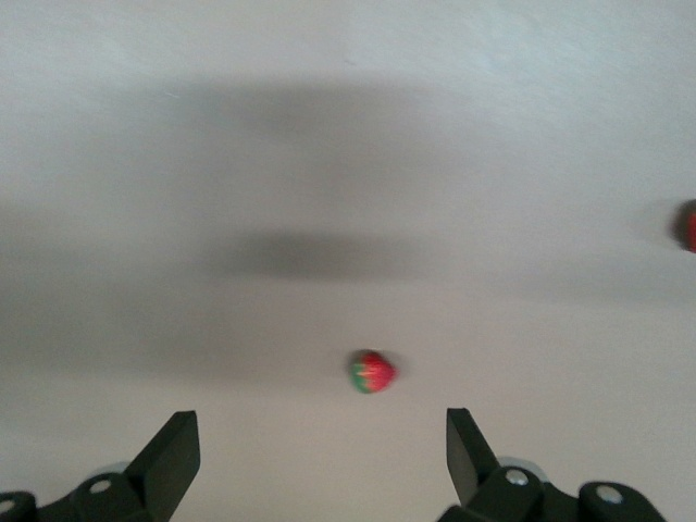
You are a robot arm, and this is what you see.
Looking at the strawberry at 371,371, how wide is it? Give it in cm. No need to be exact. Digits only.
4
